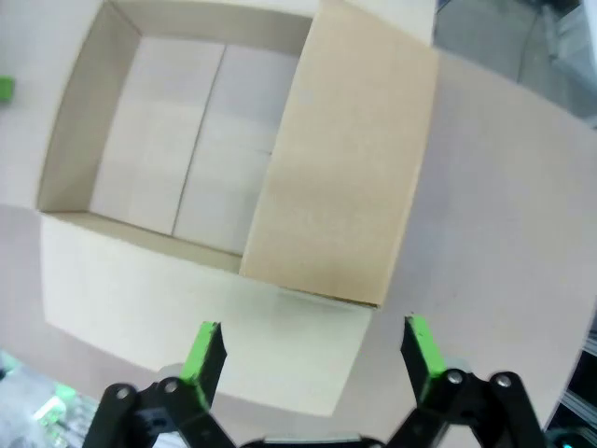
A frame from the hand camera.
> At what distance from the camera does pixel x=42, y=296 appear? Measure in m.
0.382 metres.
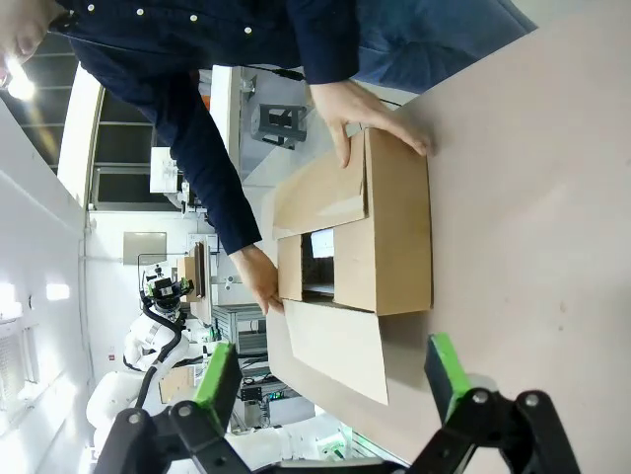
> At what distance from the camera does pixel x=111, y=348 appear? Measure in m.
4.964 metres.
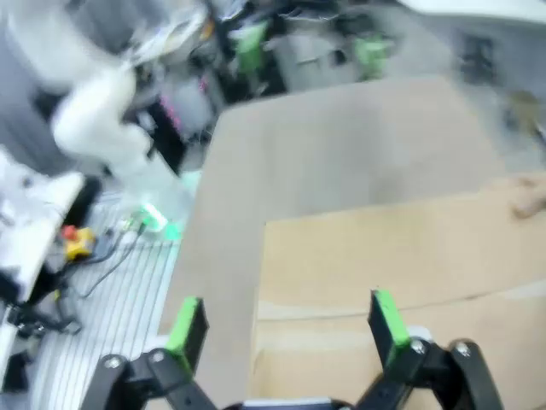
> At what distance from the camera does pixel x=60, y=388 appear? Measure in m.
0.501 metres.
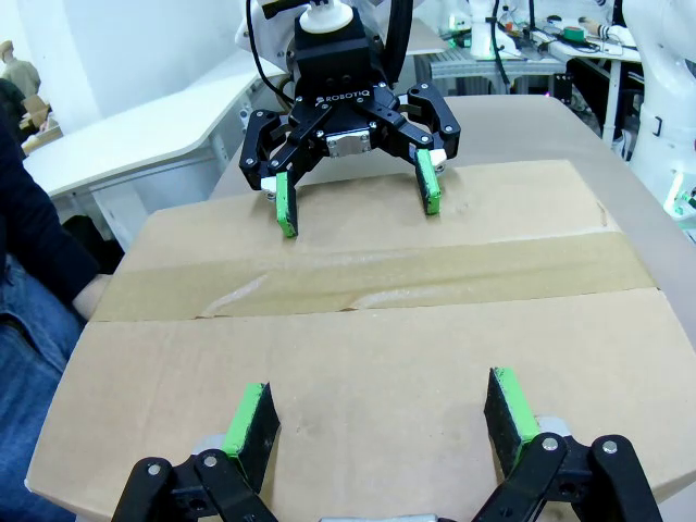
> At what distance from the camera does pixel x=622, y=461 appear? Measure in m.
0.074 metres.
